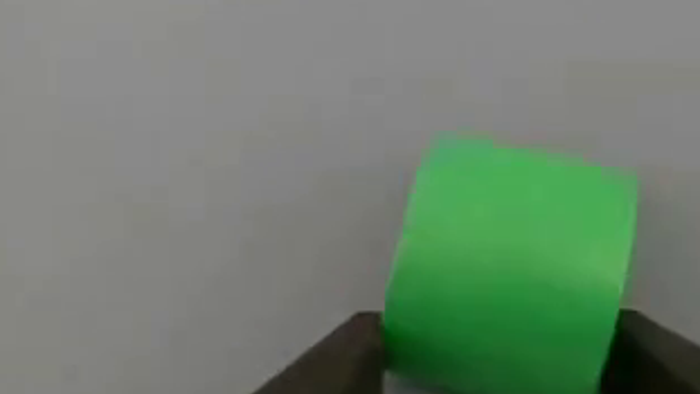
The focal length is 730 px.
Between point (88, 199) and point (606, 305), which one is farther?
point (88, 199)

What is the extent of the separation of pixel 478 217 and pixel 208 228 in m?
0.049

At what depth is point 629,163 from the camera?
4.31 inches

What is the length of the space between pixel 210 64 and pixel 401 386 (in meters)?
0.063

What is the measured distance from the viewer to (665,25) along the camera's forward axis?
4.42 inches

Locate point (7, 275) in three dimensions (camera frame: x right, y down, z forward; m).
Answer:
(-0.057, 0.013, 0.129)

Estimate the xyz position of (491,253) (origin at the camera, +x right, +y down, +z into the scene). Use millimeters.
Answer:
(18, 7, 92)

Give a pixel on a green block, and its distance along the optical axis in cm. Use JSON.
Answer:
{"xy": [509, 278], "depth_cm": 9.1}

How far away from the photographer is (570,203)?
0.305 feet

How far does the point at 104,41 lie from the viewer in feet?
0.439

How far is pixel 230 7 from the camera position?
130 mm

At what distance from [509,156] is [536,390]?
0.032 m

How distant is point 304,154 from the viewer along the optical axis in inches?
4.78

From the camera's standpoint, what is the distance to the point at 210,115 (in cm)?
12.7

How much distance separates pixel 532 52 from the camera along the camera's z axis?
0.382 ft

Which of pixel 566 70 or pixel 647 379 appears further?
pixel 566 70

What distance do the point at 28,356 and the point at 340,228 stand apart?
0.185 feet
